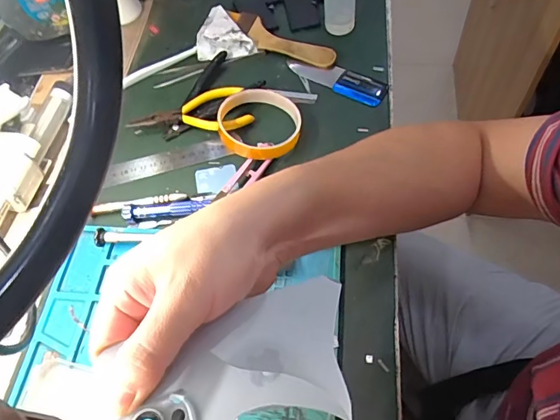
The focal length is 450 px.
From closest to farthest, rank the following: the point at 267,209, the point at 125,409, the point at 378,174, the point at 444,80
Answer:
1. the point at 125,409
2. the point at 267,209
3. the point at 378,174
4. the point at 444,80

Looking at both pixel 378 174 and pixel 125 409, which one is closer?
pixel 125 409

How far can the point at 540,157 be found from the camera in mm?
316

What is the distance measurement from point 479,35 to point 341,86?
0.78m

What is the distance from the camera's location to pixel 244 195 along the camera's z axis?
24.3cm

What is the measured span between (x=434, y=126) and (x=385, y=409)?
21.8 cm

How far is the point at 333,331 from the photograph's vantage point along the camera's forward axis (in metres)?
0.22

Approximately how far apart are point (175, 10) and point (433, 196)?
41.6 cm

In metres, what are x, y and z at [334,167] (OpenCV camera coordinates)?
(0.036, -0.028, 0.293)

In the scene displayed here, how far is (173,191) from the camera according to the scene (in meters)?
0.43

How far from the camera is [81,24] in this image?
0.15 m

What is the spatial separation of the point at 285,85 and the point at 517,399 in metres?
0.39

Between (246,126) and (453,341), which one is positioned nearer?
(246,126)

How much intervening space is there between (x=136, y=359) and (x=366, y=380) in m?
0.19

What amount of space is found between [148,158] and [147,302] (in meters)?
0.26

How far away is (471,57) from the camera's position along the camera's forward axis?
45.52 inches

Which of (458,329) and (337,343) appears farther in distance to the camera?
(458,329)

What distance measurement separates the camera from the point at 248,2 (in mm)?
569

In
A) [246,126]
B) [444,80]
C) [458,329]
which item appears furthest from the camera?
[444,80]

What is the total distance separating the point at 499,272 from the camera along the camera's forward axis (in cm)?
61.5

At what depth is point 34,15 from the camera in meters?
0.51

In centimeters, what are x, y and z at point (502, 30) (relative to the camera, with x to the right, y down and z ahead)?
(49.9, -40.3, 98.0)

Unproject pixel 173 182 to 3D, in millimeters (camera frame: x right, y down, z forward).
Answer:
(-104, -27, 439)
